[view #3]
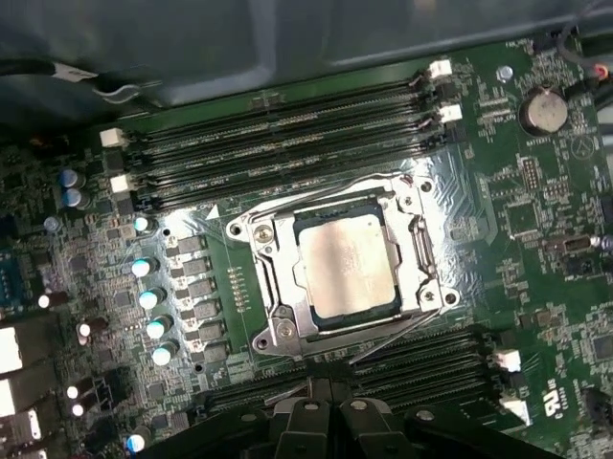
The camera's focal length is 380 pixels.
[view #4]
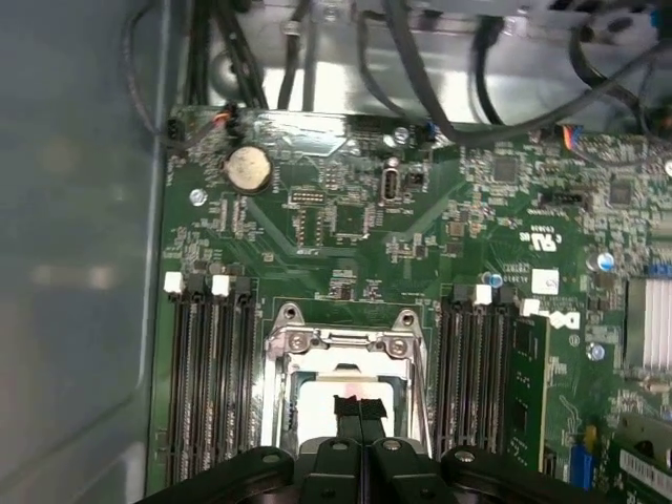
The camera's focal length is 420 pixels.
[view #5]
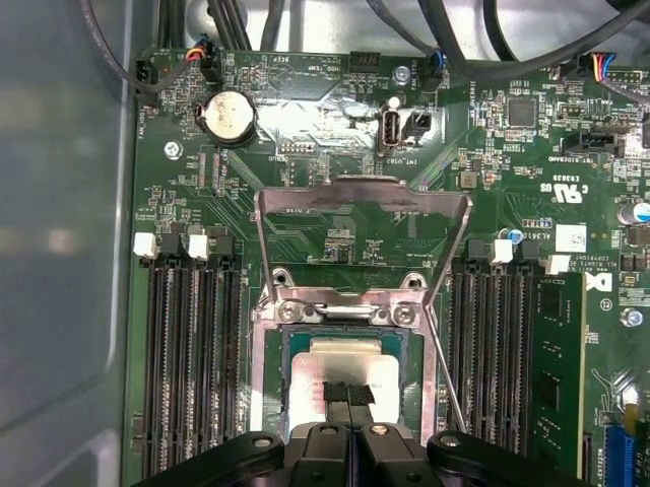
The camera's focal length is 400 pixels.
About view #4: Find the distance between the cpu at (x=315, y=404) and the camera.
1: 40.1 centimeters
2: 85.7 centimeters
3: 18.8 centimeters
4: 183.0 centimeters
3: 18.8 centimeters
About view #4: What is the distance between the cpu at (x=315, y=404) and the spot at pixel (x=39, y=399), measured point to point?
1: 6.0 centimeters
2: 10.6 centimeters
2: 10.6 centimeters
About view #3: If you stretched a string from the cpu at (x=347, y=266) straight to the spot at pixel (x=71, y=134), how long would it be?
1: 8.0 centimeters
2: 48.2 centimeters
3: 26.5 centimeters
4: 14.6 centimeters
4: 14.6 centimeters
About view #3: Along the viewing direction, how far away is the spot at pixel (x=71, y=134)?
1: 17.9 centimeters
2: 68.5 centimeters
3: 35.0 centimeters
1: 17.9 centimeters
